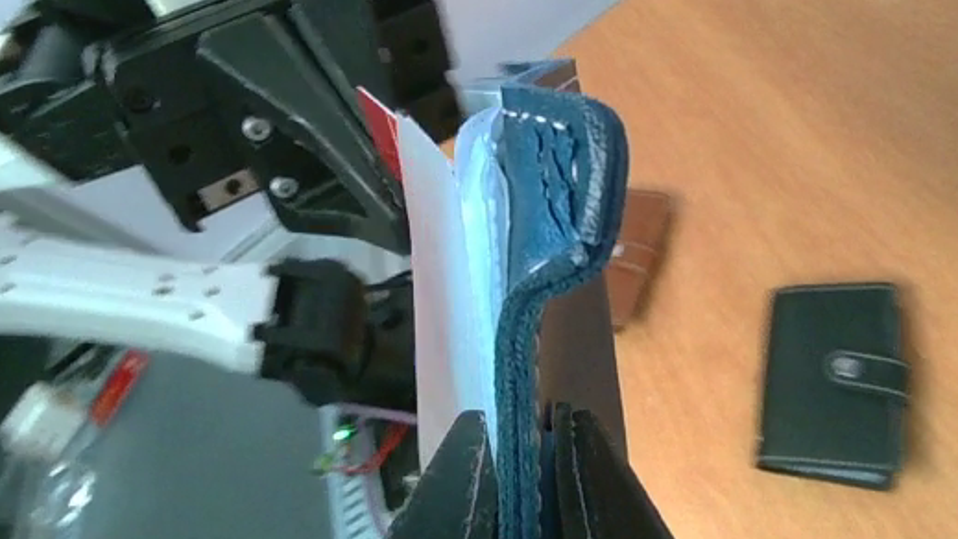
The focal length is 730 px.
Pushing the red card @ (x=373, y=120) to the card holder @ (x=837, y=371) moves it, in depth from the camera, farther
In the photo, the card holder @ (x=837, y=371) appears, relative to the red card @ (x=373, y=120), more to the right.
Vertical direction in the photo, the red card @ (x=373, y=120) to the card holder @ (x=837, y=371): down.
